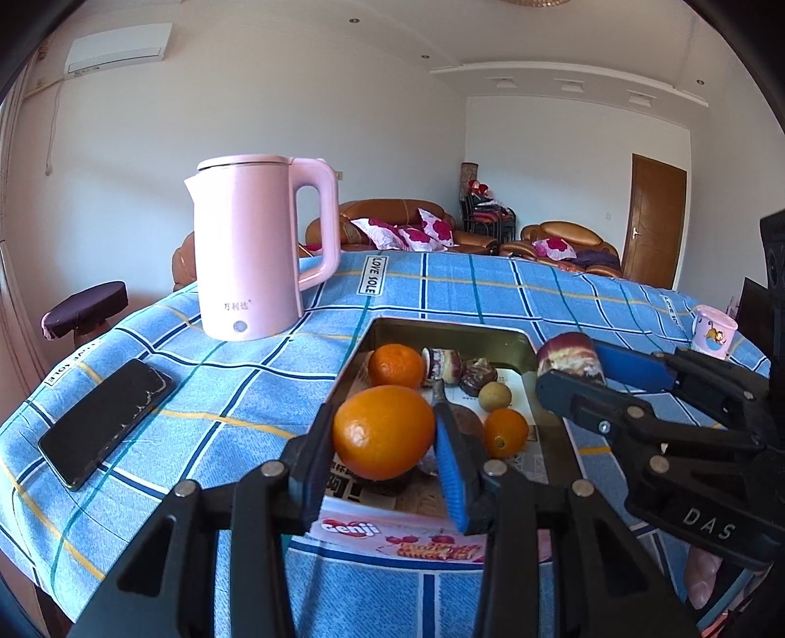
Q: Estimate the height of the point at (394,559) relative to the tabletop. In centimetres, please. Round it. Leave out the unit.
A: 0
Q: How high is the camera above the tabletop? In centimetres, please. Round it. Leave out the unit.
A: 16
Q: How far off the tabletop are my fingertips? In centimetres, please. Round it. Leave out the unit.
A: 7
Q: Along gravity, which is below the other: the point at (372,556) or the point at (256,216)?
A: point at (372,556)
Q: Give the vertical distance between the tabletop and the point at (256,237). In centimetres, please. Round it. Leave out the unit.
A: 11
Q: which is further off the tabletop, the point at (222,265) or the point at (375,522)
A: point at (222,265)
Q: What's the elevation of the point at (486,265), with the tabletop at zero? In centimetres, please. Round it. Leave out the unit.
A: 4
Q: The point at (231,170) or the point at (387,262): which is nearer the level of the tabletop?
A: point at (387,262)
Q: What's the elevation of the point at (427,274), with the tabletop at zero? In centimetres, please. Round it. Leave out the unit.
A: 3
